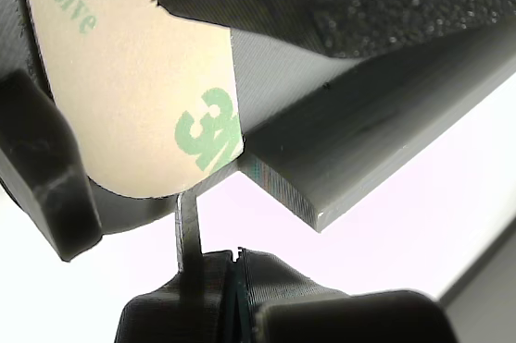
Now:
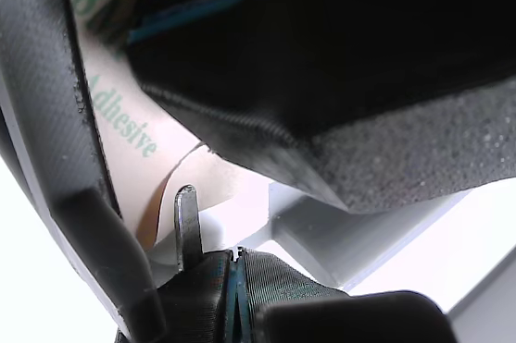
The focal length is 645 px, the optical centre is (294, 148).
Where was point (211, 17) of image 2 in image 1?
out of view
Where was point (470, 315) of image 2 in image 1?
[457, 305]
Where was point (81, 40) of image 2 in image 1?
out of view
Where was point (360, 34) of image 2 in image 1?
out of view
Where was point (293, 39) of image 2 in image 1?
out of view
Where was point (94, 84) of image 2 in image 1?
out of view
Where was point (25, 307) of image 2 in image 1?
out of view
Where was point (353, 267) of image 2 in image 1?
[335, 190]
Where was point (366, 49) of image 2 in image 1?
out of view
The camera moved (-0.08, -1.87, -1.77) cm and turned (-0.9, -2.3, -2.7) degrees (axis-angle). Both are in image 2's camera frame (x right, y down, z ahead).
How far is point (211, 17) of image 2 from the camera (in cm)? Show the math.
Match in image 1: out of view, so can't triangulate
Depth by eye ≈ 6.6 cm
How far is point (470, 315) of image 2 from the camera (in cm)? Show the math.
Match in image 1: (457, 305)
Lens distortion: too large to triangulate
Depth by eye ≈ 70.1 cm
